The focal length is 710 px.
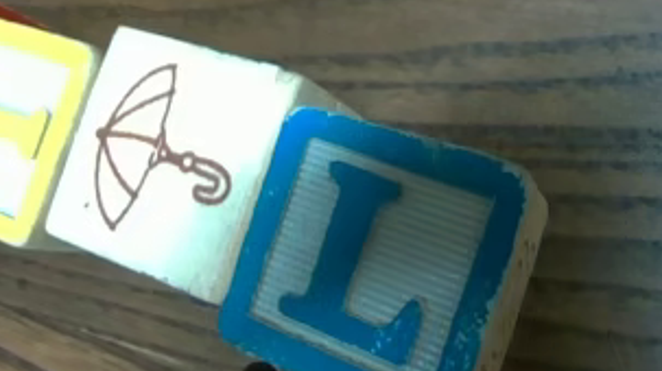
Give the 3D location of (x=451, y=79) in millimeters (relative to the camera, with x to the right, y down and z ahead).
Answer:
(19, -17, 110)

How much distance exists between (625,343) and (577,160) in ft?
0.084

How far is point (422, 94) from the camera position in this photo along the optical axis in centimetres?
11.1

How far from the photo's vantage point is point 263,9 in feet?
0.403

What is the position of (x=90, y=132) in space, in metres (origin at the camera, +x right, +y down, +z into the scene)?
(-0.032, -0.007, 0.095)

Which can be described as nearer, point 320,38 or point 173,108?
point 173,108

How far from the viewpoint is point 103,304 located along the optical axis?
0.126 meters

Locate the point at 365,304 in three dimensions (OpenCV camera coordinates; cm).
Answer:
(0.4, 1.3, 7.9)

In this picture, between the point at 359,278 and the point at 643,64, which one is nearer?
the point at 359,278

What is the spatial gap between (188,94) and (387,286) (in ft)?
0.117

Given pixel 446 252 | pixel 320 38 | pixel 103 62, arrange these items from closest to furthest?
pixel 446 252 < pixel 103 62 < pixel 320 38

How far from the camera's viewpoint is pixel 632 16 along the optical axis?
4.01 inches

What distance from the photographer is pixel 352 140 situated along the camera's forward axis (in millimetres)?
81

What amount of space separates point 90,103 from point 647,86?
78mm

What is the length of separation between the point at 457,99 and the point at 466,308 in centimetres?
4.3

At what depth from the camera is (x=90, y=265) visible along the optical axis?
128 mm

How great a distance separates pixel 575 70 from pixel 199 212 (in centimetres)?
5.8

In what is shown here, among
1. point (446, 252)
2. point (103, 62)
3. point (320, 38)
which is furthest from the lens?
point (320, 38)

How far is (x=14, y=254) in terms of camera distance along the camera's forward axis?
0.134 metres

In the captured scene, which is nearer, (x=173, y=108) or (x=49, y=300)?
(x=173, y=108)

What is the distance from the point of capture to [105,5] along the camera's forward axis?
13.5cm

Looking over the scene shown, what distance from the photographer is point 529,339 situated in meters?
0.101
